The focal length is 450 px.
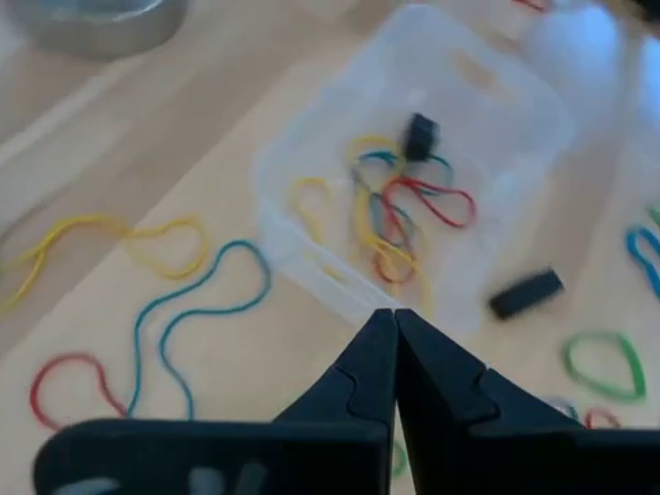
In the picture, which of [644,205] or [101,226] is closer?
[101,226]

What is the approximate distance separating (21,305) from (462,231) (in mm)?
286

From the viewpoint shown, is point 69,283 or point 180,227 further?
point 180,227

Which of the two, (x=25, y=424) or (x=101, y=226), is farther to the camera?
(x=101, y=226)

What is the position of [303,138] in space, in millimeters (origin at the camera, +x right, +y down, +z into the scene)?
(-20, -81, 331)

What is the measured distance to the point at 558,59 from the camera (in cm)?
44.1

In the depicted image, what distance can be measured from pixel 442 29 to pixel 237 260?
297mm

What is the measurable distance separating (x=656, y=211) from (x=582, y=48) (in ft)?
0.615

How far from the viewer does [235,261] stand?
28.4cm

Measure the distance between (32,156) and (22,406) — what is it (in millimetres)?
149

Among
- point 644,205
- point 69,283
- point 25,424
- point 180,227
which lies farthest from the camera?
point 644,205

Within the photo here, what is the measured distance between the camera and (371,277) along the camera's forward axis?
11.83 inches

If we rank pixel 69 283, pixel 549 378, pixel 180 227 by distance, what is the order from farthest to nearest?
pixel 549 378 > pixel 180 227 > pixel 69 283

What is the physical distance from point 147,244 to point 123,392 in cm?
8.8

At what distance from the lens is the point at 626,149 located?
0.416 meters

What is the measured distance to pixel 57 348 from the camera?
0.794ft

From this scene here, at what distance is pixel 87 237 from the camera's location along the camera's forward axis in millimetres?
268

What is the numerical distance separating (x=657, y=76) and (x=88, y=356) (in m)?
0.592

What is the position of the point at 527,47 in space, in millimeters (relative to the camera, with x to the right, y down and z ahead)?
(195, -198, 436)

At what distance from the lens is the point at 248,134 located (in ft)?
1.054

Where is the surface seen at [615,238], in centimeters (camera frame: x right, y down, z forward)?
(24.1, -0.8, 37.0)

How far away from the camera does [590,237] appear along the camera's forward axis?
0.364 metres

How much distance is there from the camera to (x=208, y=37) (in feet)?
1.131
